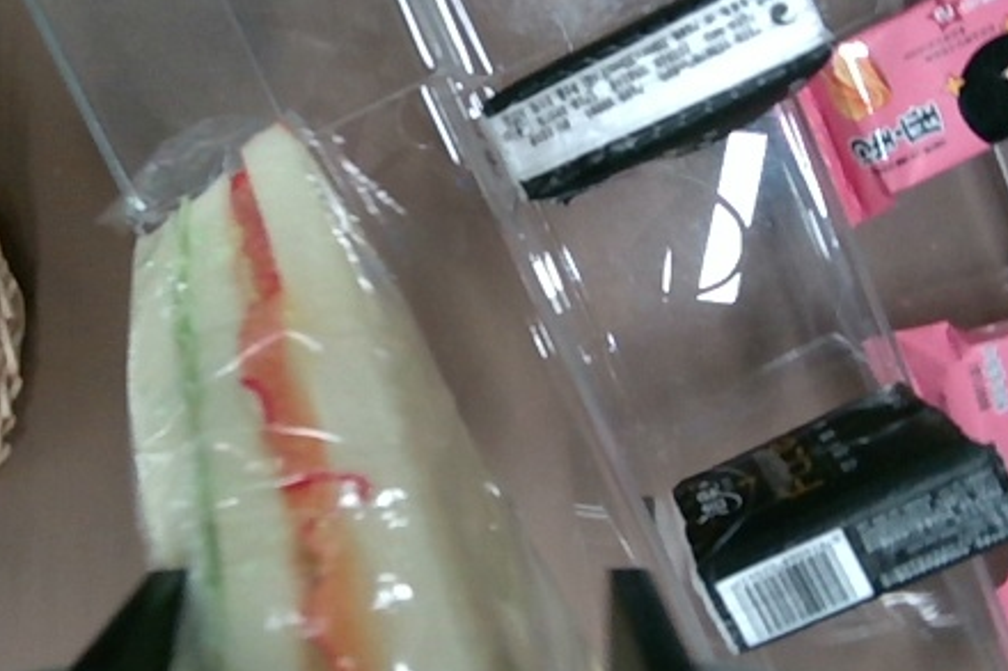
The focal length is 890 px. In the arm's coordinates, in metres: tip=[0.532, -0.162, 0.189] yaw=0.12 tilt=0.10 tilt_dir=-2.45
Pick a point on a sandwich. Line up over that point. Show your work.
Sandwich: at (331, 541)
Where the gripper would land: (410, 592)
Error right in the image ≈ -0.009 m
Error up in the image ≈ 0.018 m
Image right, in the arm's axes = (cos(yaw), sin(yaw)) = (cos(0.12), sin(0.12)) = (0.993, 0.120)
Image up, in the arm's axes = (-sin(yaw), cos(yaw)) = (-0.120, 0.993)
Move = error right · image right + error up · image up = -0.009 · (0.993, 0.120) + 0.018 · (-0.120, 0.993) = (-0.011, 0.017) m
Target = tip + move = (0.532, -0.162) + (-0.011, 0.017) = (0.521, -0.145) m
Distance to move = √((-0.011)² + 0.017²) = 0.02025 m
Lined up already (within 0.02 m)? 0.02025 ≥ 0.02, so no
